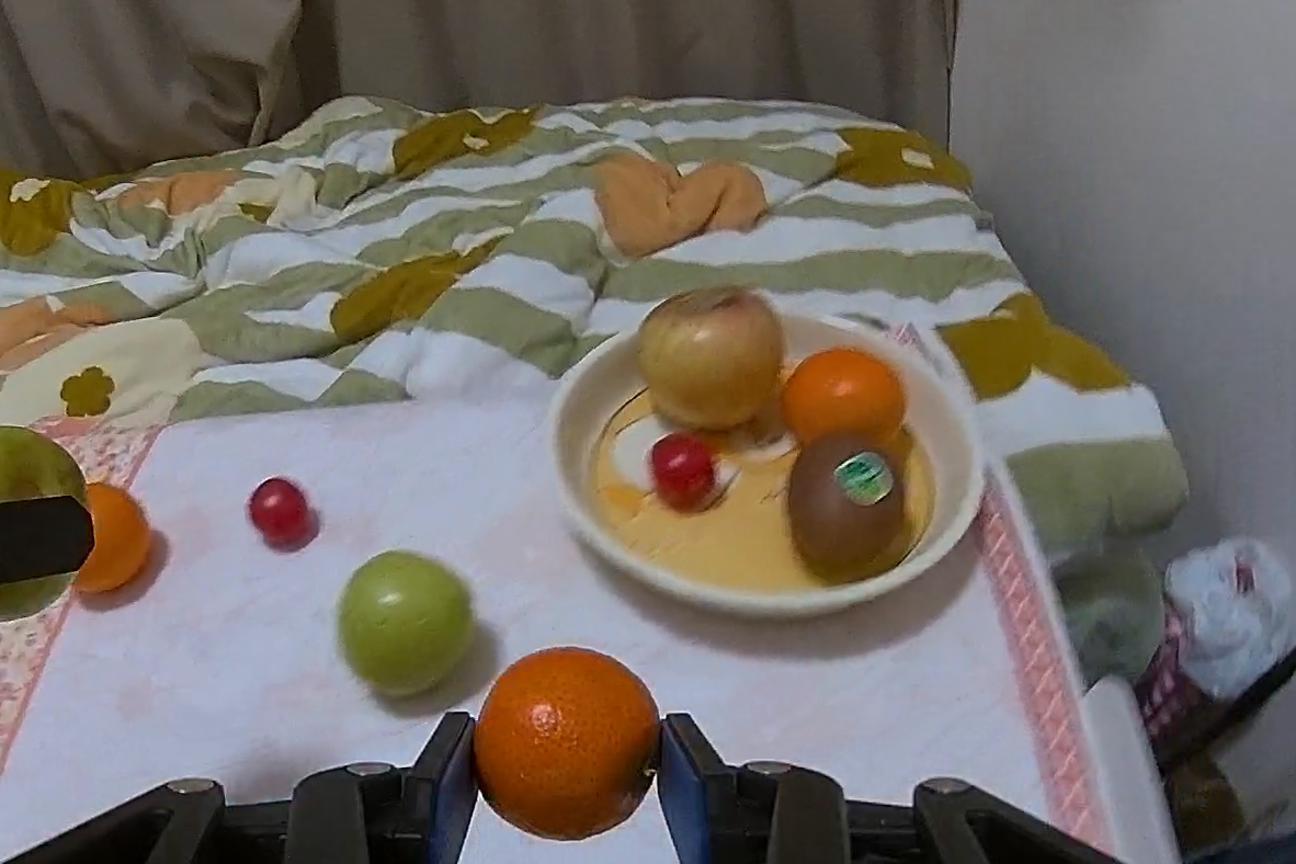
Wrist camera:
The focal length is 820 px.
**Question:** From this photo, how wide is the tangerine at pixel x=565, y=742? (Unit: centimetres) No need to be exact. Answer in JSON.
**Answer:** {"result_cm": 3}

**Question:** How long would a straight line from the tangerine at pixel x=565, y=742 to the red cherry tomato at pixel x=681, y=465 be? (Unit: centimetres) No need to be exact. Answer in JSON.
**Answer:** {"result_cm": 25}

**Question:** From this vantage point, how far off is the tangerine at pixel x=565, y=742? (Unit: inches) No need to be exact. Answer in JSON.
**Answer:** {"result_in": 5}

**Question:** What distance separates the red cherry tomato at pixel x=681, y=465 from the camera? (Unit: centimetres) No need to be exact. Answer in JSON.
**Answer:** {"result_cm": 36}

